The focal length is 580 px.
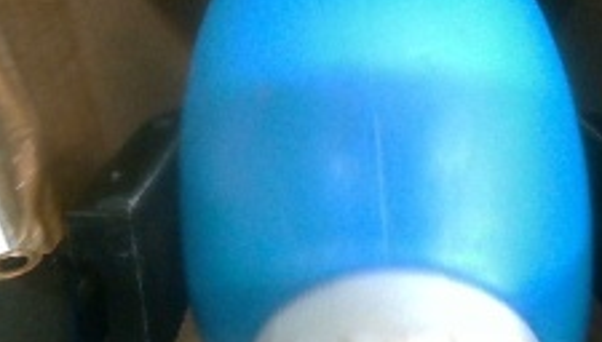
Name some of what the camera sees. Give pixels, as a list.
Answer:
- blue bottle (381, 140)

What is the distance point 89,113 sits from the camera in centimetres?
8.1

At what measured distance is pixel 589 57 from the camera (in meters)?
0.11

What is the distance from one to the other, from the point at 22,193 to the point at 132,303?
0.02 m

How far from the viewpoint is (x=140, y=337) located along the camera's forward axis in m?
0.07

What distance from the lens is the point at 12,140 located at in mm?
74

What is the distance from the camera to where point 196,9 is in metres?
0.15

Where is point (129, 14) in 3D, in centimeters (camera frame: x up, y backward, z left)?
(3.0, -11.0, 3.2)

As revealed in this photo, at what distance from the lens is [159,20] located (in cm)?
12.6

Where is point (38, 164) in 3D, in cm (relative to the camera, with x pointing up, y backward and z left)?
(0.1, -7.3, 3.2)

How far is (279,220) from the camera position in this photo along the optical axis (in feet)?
0.21

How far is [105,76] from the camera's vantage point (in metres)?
0.09

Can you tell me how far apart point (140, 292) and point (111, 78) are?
0.119 feet
